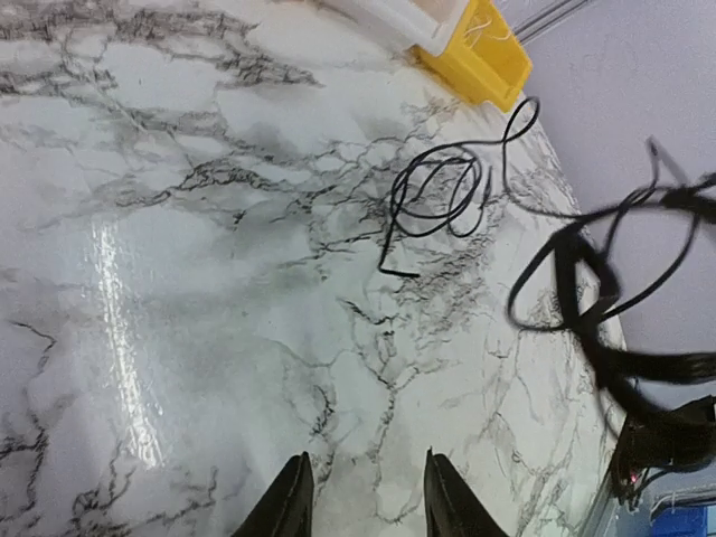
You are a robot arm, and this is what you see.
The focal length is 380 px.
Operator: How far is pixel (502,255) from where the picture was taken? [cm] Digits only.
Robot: 28.6
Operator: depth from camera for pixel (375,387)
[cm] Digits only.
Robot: 15.8
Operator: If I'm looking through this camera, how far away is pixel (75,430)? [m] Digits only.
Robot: 0.080
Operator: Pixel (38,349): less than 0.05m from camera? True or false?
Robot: False.
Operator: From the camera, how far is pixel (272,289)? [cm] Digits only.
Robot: 14.2
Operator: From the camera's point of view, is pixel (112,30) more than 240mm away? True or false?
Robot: False.
